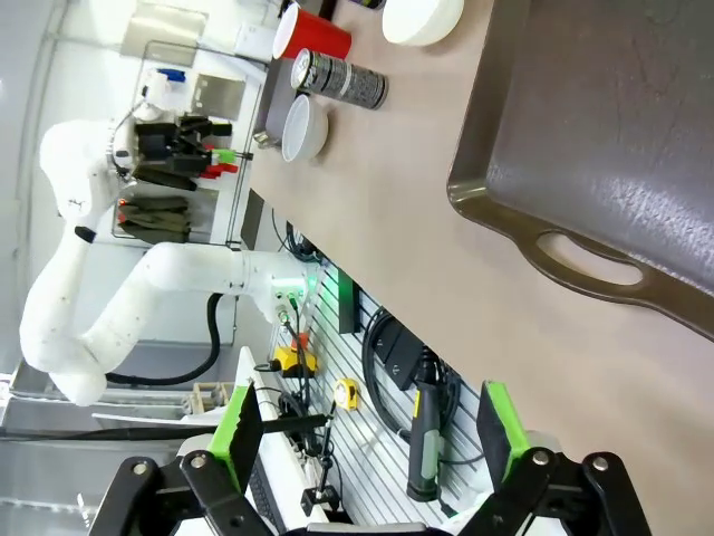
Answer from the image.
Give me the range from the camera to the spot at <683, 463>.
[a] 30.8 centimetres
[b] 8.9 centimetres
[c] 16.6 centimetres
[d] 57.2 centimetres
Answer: c
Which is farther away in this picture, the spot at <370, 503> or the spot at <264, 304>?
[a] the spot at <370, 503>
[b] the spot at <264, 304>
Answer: b
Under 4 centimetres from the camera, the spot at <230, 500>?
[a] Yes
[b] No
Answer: b
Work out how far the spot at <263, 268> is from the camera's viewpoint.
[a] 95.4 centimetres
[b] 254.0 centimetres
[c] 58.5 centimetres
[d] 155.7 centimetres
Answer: a
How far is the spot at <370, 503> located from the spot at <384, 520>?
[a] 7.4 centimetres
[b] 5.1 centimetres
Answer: b
